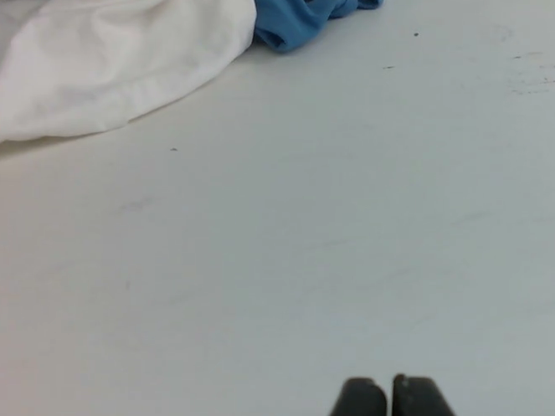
1. distance point 418,166 and point 28,223
[A] 3 inches [B] 8 inches [C] 1 inch [D] 2 inches
B
2. Tell me by how much point 375,41 is farther from the camera than point 418,166.
[A] 10 inches [B] 4 inches
B
3. Compute the depth of point 28,223 in camera coordinates.
[A] 15 inches [B] 23 inches [C] 10 inches [D] 6 inches
A
4. What depth does the camera see point 548,309 at?
[A] 12 inches [B] 6 inches
A
5. how far is it point 548,309 to point 201,274
[A] 6 inches [B] 3 inches
A
